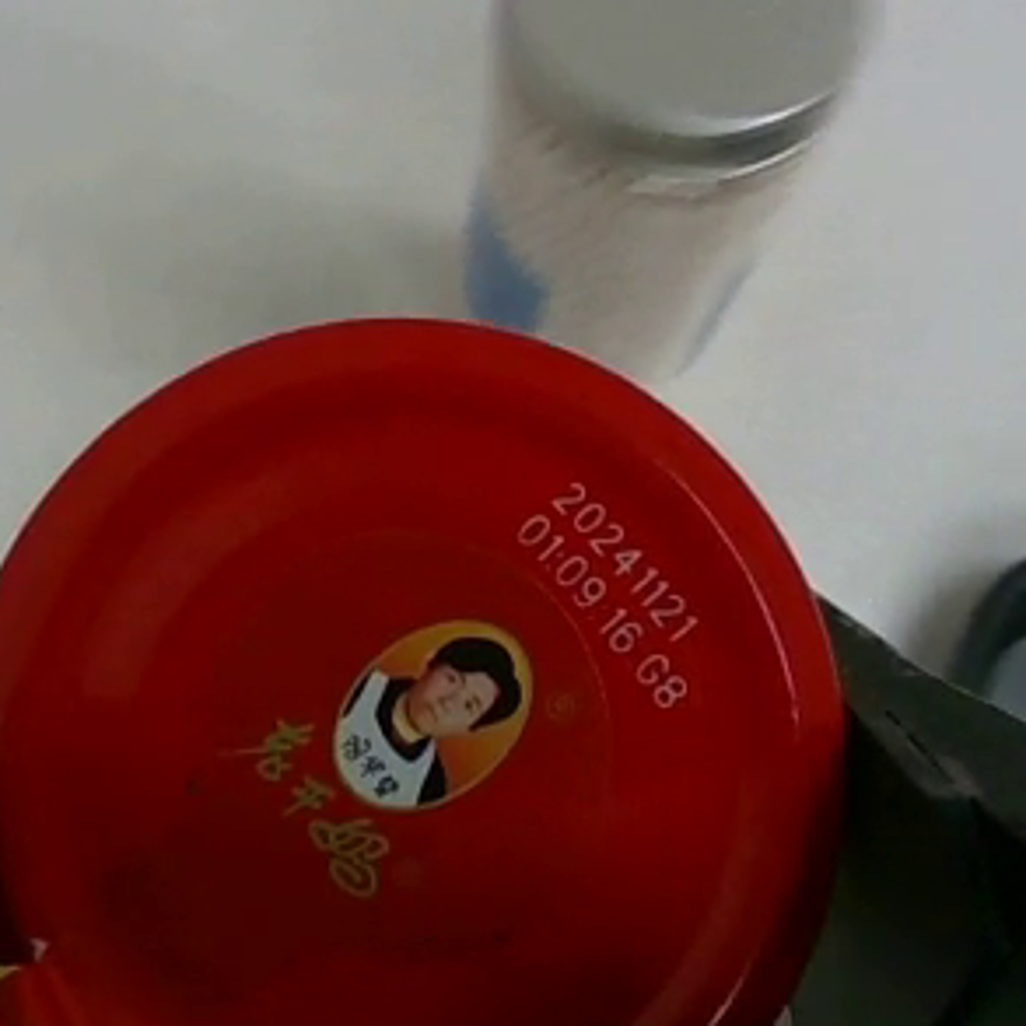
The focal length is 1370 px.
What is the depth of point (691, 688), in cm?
10.0
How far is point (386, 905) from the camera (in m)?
0.10
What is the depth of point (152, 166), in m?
0.36
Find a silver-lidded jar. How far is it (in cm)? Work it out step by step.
Pixel: (684, 8)
Opposite edges: (496, 28), (808, 144)
Size in the image = √((808 - 496)² + (144 - 28)²) = 333 px
True size ≈ 5.1 cm
Distance from the camera = focal length × true size / size in the image = 1370 × 5.1 / 333 = 21.0 cm
